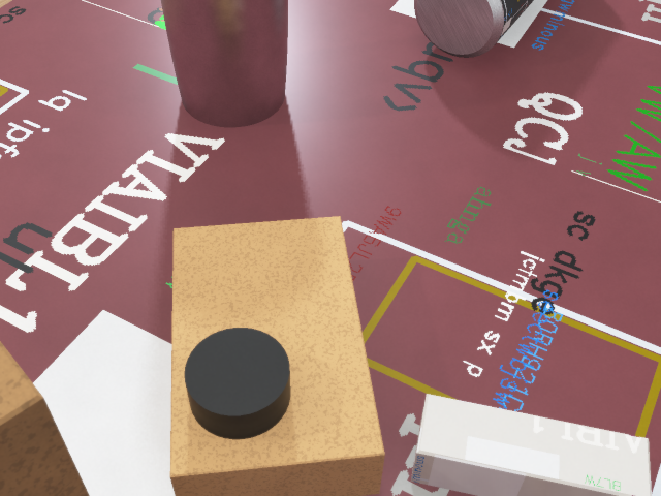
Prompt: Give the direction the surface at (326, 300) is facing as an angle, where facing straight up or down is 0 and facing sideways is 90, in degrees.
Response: 0 degrees

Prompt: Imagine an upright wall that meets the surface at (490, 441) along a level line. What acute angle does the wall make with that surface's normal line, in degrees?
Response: 0 degrees

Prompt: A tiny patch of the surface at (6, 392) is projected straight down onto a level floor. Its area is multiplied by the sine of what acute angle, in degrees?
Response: 90 degrees

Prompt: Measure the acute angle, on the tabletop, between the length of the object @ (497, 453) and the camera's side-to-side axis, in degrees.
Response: 13 degrees

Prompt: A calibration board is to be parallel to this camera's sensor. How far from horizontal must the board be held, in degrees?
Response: 42 degrees

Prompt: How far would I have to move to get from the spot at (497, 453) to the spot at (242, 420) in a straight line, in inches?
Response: 3 inches

